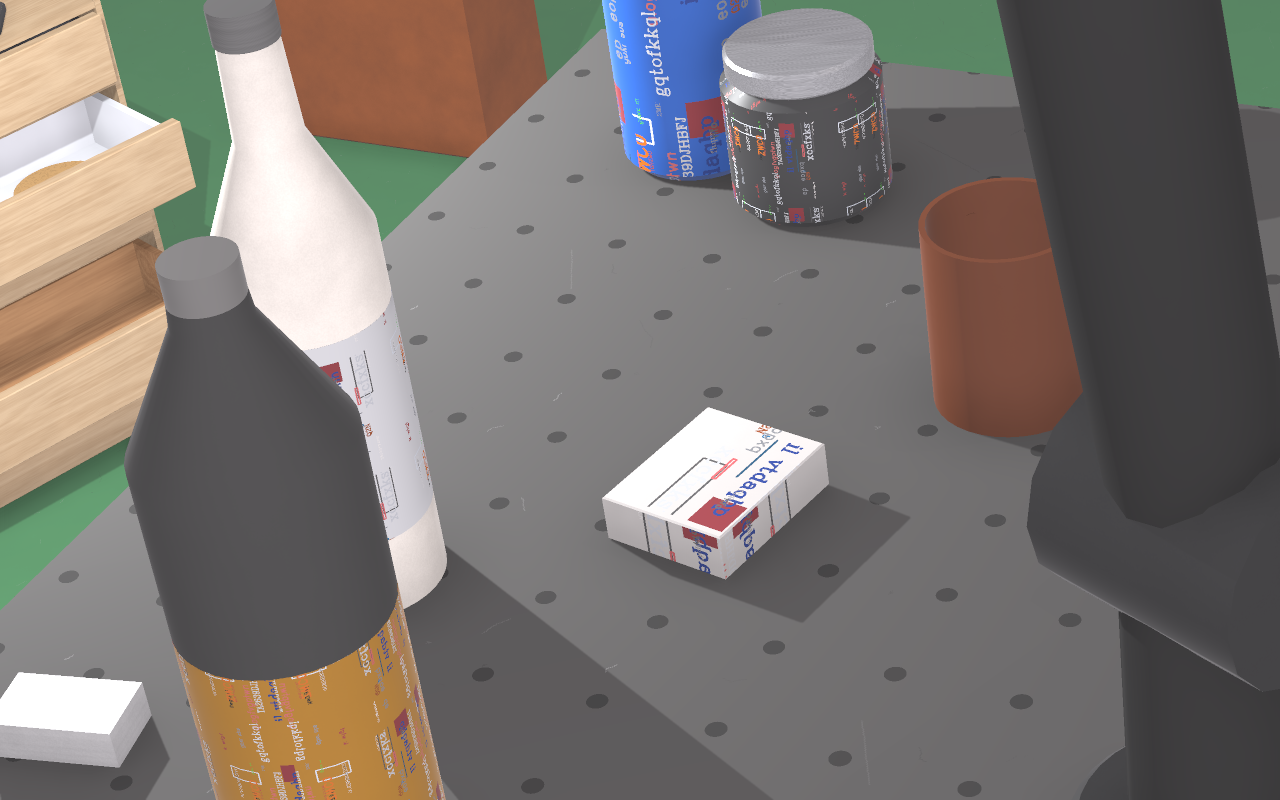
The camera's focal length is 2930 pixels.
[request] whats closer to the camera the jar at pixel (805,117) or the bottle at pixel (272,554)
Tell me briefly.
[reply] That's the bottle.
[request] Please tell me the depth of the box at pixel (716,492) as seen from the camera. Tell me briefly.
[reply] About 1.37 m from the camera.
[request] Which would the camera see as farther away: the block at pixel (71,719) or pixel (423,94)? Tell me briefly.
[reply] Pixel (423,94) lies farther out.
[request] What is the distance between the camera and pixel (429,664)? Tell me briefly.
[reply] Around 1.33 m.
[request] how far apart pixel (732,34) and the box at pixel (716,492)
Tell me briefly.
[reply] 0.34 m
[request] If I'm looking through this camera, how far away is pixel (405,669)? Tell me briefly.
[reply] It's 1.12 m away.
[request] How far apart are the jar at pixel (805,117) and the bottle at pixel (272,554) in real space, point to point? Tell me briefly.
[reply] Roughly 0.59 m.
